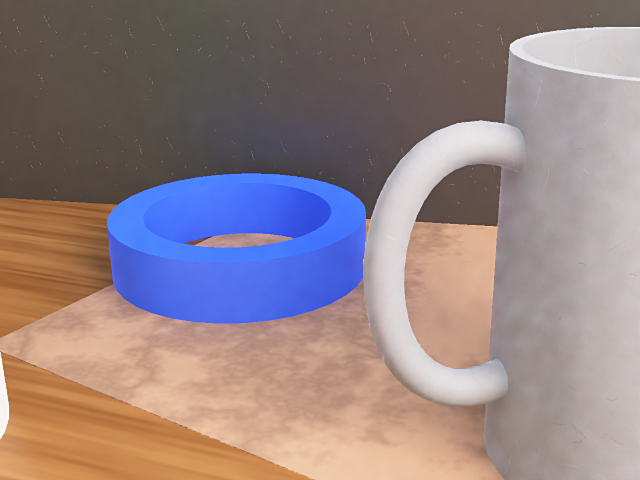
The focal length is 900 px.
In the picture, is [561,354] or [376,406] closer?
[561,354]

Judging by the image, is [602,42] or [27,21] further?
[27,21]

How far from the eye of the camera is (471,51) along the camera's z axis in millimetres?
386

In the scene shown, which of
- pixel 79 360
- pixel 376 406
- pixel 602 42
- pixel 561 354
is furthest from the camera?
pixel 79 360

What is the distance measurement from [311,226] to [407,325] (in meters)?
0.176

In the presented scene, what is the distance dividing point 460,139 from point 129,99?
0.257 metres

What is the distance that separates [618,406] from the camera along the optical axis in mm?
206

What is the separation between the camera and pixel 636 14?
14.48 inches

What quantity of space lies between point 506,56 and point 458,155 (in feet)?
0.643

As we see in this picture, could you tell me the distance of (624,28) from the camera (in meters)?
0.243

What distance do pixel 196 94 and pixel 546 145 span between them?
0.248 m

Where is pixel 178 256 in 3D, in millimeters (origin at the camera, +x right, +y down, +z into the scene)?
(-51, 6, 321)

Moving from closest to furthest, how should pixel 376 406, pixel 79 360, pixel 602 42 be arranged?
1. pixel 602 42
2. pixel 376 406
3. pixel 79 360

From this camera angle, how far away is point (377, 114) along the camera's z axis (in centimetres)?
40.4

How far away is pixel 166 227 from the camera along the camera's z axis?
0.386 m

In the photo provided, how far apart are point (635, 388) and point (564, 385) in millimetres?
16

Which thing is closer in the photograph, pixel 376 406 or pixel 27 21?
pixel 376 406

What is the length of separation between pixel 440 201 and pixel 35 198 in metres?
0.204

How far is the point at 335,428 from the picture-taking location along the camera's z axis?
0.858 ft

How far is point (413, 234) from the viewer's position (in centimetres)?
40.4

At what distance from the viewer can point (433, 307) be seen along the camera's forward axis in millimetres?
335

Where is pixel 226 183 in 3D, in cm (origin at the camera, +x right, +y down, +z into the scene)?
(-4.2, -2.5, 39.9)

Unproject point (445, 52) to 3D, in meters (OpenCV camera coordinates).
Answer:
(0.054, -0.081, 0.388)
